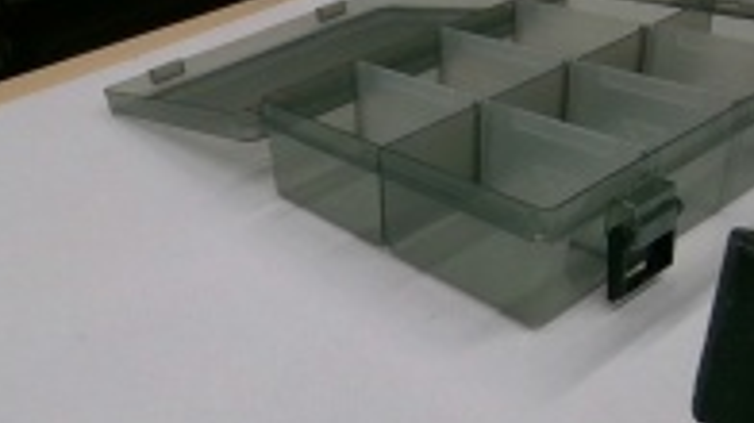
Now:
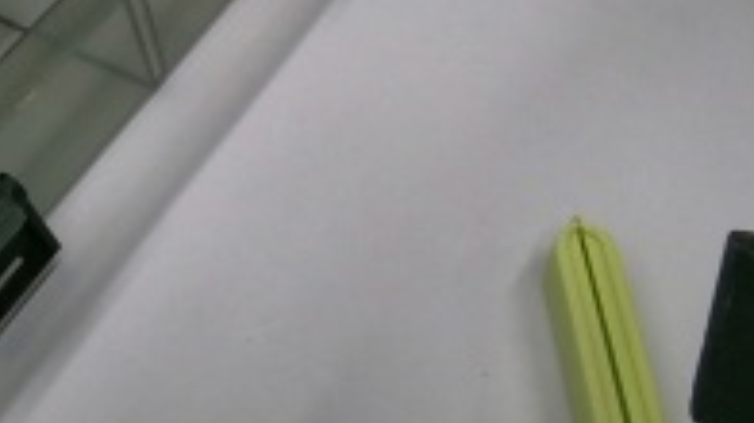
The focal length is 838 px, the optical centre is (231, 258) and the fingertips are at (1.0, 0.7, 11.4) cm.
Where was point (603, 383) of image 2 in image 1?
out of view
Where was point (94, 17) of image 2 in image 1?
[718, 139]
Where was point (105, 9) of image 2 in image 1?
[723, 138]
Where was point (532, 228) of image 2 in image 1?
out of view
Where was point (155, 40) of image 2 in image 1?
[727, 179]
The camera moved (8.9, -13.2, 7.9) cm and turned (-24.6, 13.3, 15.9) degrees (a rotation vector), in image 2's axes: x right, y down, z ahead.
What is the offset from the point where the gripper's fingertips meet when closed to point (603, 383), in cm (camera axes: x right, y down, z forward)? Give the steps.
Match in image 1: out of view, so can't triangulate
Depth ≈ 13.5 cm
Right of the camera = (x − centre x) × depth / focal length = (603 − 231) × 13.5 / 838 = 6.0 cm
Down from the camera = (y − centre y) × depth / focal length = (383 − 258) × 13.5 / 838 = 2.0 cm
From the fingertips = (right, down, depth) − fingertips = (6.0, 2.0, 13.5) − (1.0, 0.7, 11.4) = (5.0, 1.3, 2.1) cm
Between the fingers? no
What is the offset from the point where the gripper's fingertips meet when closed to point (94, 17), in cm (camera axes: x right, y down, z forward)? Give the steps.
Match in image 1: (718, 139)
Lens distortion: small
Corrected for the turn = (718, 139) rotated by (24.6, -13.3, -15.9) degrees = (446, -365)
Parallax in y = -365 − 17 = -382 px
Pixels from centre = -365 − 258 = -623 px
Depth = (focal length × move down − pixels from centre × move ahead) / parallax = (838 × (-13.2) − (-623) × 7.9) / (-382) = (-11061.6 − (-4921.7)) / (-382) = -6139.9 / (-382) = 16.1 cm
Right of the camera = (x − centre x) × depth / focal length = (94 − 231) × 16.1 / 838 = -2.6 cm
Down from the camera = (y − centre y) × depth / focal length = (17 − 258) × 16.1 / 838 = -4.6 cm
From the fingertips = (right, down, depth) − fingertips = (-2.6, -4.6, 16.1) − (1.0, 0.7, 11.4) = (-3.6, -5.3, 4.7) cm
Between the fingers? no
